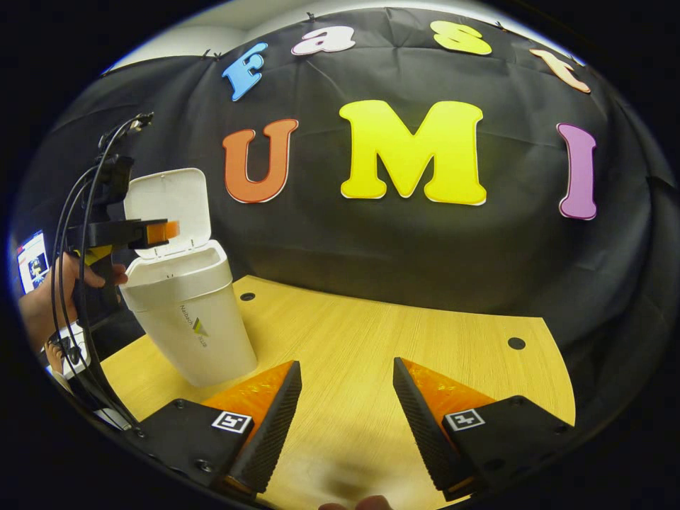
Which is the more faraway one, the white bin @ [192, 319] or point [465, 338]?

Point [465, 338]

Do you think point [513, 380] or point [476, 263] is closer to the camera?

Point [513, 380]

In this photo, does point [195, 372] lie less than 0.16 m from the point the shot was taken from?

Nope

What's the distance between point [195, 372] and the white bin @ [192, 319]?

0.155 m

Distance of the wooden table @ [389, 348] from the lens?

0.483 m

